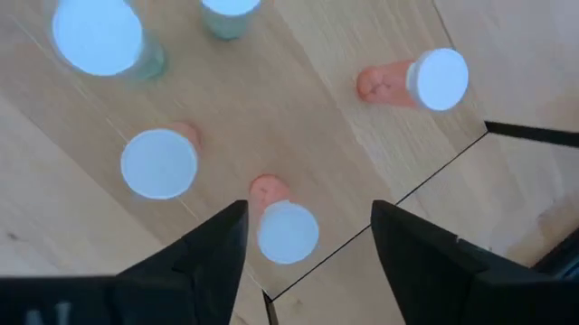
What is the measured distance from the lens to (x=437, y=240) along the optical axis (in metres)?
0.07

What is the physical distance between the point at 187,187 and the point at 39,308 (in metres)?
0.07

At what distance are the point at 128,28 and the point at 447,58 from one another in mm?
123

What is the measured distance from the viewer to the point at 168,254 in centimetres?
6.4

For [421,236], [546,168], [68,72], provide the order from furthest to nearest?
[546,168] → [68,72] → [421,236]

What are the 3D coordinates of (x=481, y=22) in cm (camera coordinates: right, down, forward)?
(16.1, -11.7, 24.1)

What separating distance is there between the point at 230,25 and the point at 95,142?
0.13m

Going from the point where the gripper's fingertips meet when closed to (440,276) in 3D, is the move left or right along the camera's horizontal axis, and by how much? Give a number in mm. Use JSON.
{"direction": "right", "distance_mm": 26}

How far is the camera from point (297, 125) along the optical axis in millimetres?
178

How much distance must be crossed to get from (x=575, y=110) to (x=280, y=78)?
30.7 centimetres

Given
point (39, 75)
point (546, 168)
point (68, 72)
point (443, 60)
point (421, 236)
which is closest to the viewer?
point (421, 236)

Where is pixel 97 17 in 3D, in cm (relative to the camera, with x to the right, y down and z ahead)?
(-6.1, -4.6, 9.2)

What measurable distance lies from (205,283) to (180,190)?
5.3 cm

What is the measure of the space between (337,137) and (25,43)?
0.20 metres

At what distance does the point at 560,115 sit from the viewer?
0.28m

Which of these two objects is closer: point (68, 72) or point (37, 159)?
point (68, 72)

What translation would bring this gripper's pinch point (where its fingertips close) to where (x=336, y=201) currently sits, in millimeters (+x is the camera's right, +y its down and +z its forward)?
(21, 8, 86)

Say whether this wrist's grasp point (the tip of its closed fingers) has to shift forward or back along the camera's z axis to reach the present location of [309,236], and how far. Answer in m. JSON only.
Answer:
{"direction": "forward", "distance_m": 0.019}

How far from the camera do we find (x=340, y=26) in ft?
0.56

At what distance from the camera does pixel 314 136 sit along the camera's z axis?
0.18m

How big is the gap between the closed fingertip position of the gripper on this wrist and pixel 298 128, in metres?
0.08

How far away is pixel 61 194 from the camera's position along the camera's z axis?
0.652 feet

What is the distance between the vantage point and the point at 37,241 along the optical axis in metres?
0.20

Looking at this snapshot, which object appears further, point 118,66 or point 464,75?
point 464,75

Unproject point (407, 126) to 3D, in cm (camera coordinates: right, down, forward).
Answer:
(8.0, -2.4, 19.5)

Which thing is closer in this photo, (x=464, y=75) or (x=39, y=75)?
(x=464, y=75)

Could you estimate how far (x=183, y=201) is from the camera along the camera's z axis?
173 millimetres
